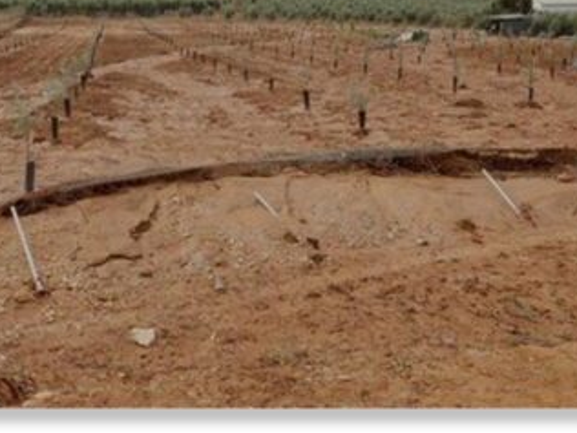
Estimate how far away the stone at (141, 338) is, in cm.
420.9
